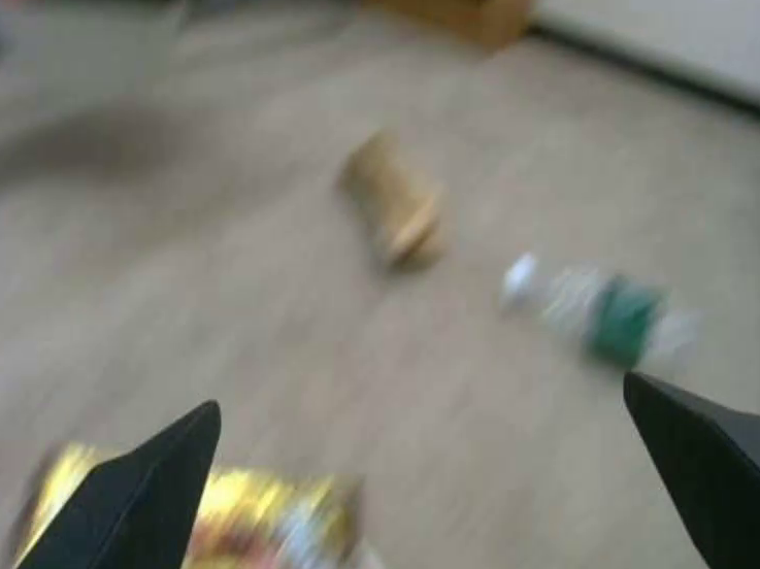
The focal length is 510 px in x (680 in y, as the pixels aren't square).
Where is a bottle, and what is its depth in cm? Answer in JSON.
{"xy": [619, 316], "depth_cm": 50.9}
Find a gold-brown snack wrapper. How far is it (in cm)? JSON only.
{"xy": [230, 559], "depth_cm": 30.4}
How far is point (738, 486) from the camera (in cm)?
8.9
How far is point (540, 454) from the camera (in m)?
0.415
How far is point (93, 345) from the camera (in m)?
0.415
